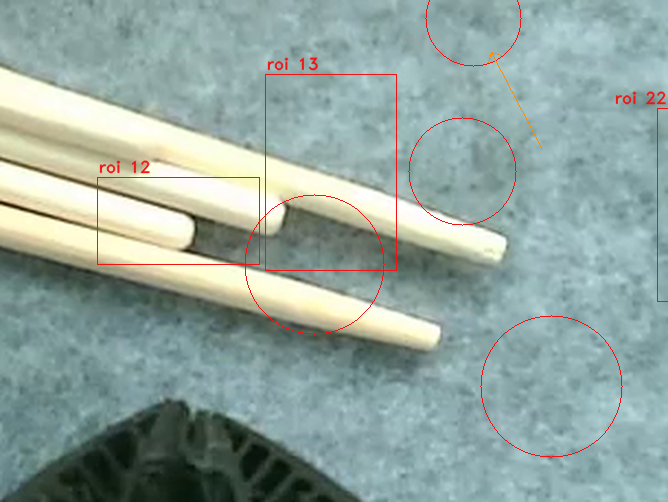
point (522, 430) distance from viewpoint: 14.4 cm.
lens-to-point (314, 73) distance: 14.9 cm.
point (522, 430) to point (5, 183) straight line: 8.2 cm.
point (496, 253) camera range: 14.3 cm.
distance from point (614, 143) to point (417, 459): 5.5 cm.
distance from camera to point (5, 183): 13.7 cm.
